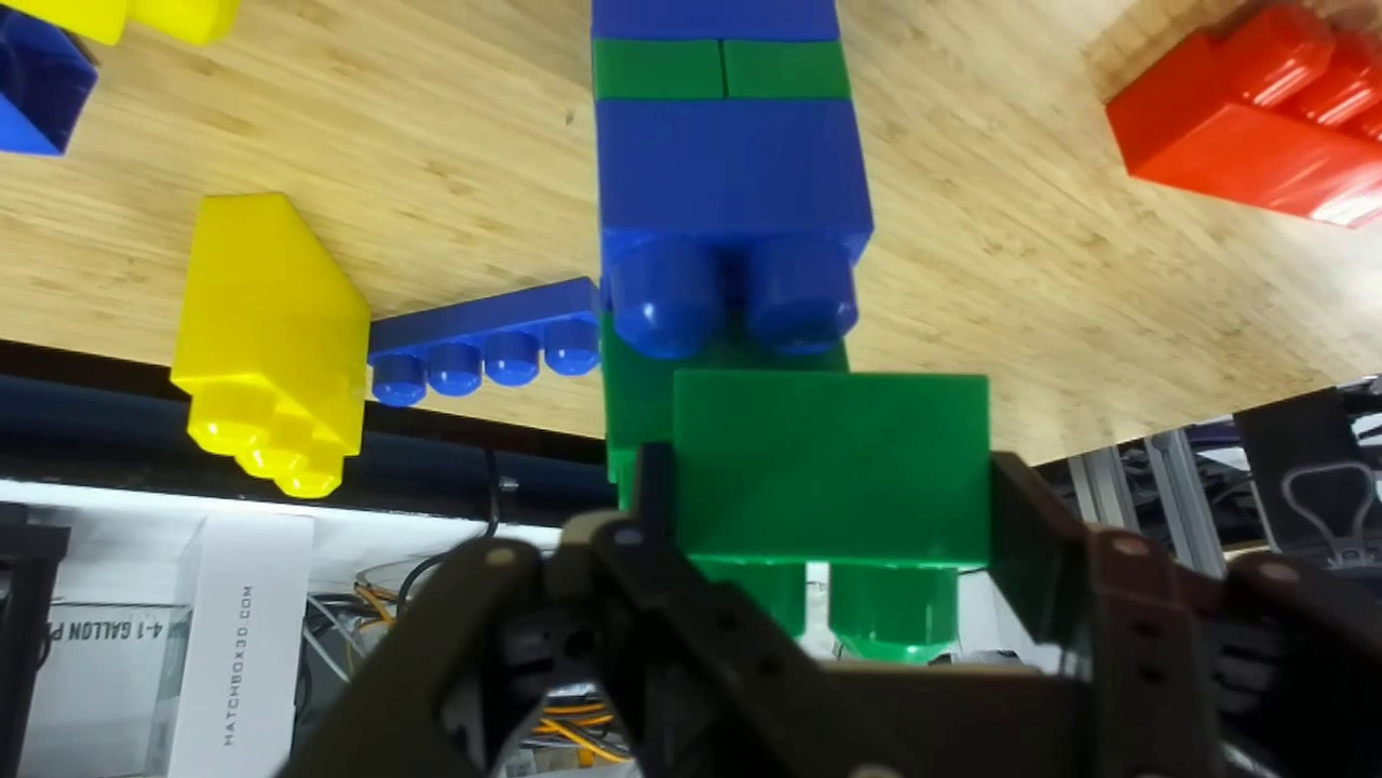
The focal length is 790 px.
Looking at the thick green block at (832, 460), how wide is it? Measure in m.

Maybe 0.036 meters.

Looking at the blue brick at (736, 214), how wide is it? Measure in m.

Maybe 0.063 meters.

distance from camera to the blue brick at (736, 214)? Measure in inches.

7.2 inches or so.

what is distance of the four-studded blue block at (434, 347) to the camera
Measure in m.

About 0.389 meters.

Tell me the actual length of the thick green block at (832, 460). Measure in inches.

It measures roughly 2.4 inches.

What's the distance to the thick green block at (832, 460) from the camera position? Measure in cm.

Close to 15.3 centimeters.

